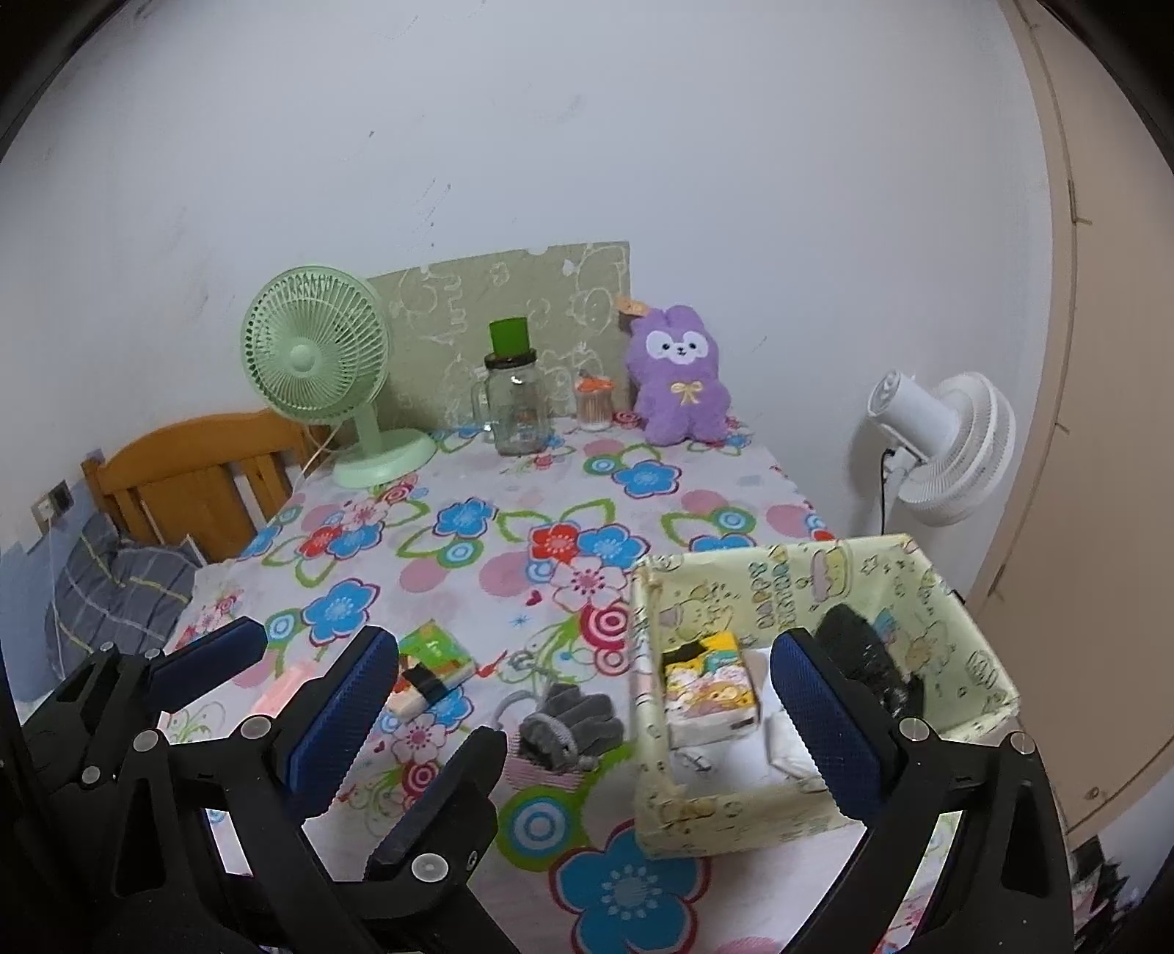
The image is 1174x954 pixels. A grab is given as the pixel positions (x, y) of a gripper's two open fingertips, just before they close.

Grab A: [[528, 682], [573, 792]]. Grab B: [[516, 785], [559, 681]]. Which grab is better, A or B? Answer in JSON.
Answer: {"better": "B", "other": "slips"}

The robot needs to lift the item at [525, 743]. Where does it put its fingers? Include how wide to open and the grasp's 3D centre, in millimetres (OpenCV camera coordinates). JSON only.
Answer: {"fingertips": [[550, 800], [555, 681]], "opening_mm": 90, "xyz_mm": [-19, 146, 256]}

